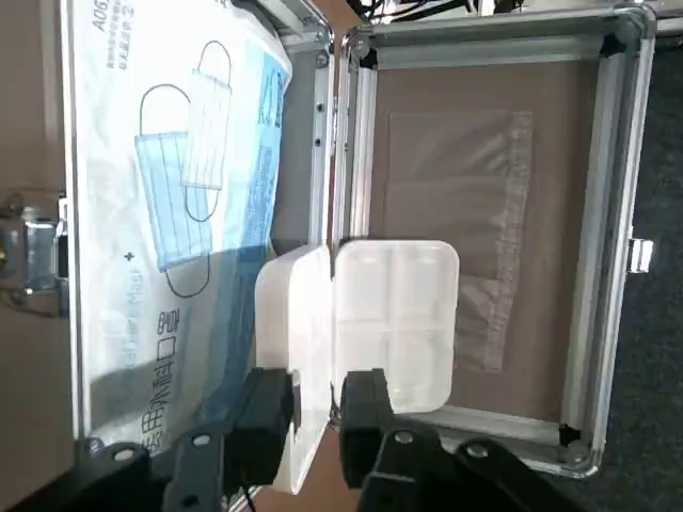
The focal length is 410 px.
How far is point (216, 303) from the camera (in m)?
0.209
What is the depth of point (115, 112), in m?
0.144
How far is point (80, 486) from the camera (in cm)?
8.1
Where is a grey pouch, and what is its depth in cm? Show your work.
Position in the image: (456, 186)
Edge pixels: (382, 227), (521, 243)
Size in pixels = sqrt((521 - 382)^2 + (243 - 227)^2) = 140 px
Actual size: about 8.7 cm
Distance = focal length * actual size / size in pixels = 410 * 8.7 / 140 = 25.5 cm
